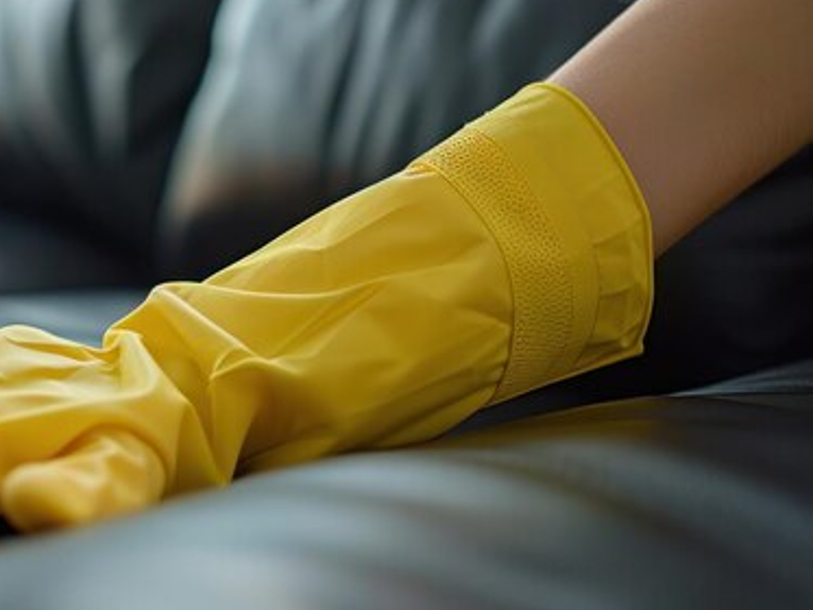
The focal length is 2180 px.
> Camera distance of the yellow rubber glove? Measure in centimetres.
60.9
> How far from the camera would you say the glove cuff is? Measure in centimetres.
61.0
